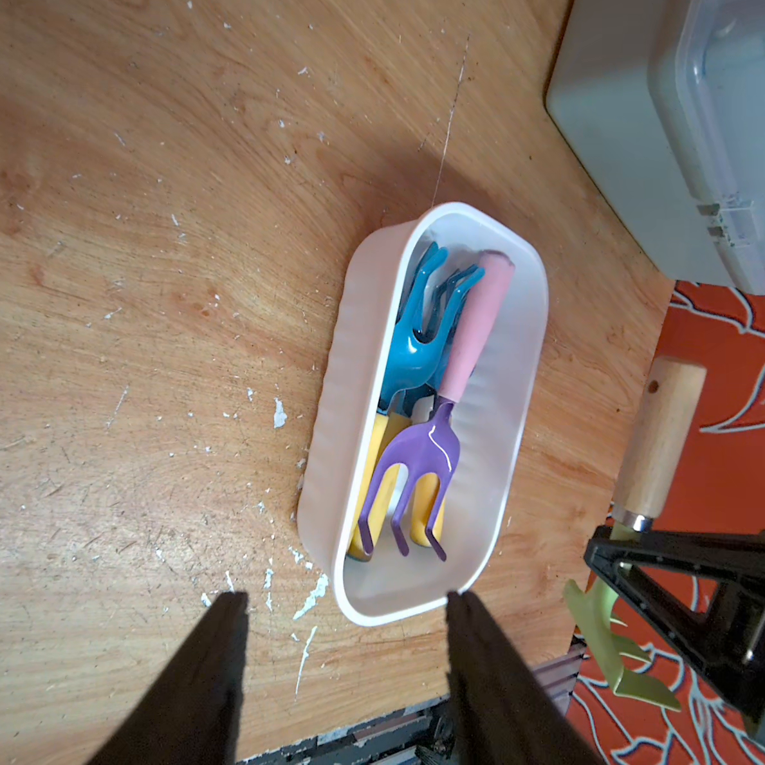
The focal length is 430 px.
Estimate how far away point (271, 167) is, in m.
0.245
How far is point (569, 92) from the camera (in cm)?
36.5
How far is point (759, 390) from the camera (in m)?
0.647
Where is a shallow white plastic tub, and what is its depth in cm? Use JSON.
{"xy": [396, 586], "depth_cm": 30.2}
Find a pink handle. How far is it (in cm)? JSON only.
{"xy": [486, 296], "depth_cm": 31.1}
